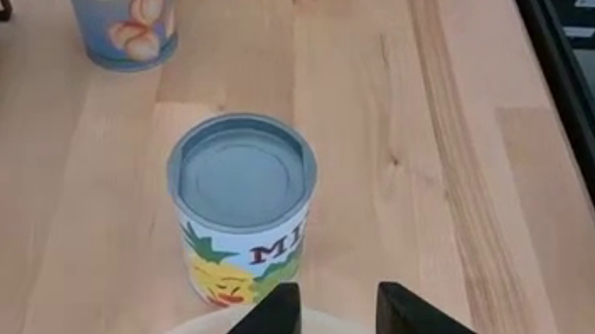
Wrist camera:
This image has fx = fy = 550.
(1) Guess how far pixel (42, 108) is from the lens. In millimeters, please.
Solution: approx. 357 mm
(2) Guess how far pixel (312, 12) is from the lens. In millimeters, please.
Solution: approx. 440 mm
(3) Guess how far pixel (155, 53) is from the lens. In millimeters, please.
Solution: approx. 383 mm
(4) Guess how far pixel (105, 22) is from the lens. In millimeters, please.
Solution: approx. 354 mm
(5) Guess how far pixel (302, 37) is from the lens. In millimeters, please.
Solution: approx. 420 mm
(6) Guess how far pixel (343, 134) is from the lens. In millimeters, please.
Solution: approx. 364 mm
